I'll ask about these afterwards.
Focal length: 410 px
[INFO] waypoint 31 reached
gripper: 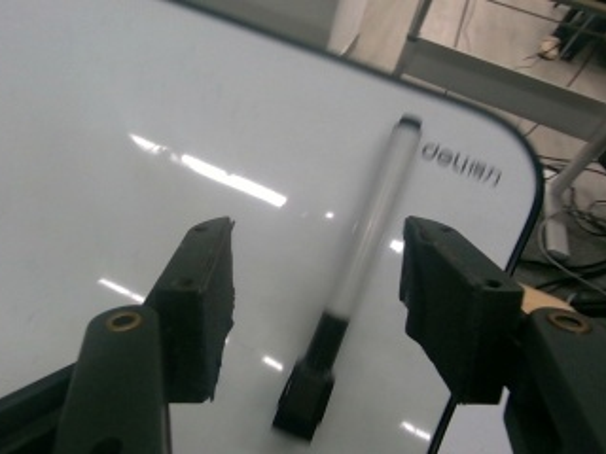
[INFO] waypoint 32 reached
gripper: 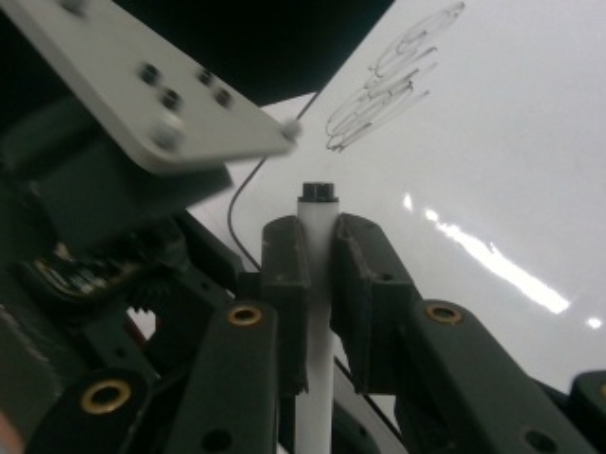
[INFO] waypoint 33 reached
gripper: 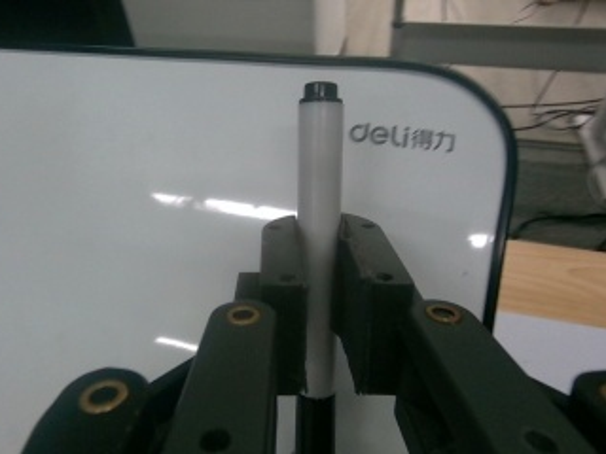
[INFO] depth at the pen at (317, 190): 3.6in.
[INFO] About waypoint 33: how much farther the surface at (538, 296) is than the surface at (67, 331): 8.1in.
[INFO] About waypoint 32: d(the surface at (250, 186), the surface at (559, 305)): 8.2in.
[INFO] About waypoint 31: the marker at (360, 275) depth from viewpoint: 5.9in.
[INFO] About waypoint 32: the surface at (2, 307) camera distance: 4.4in.
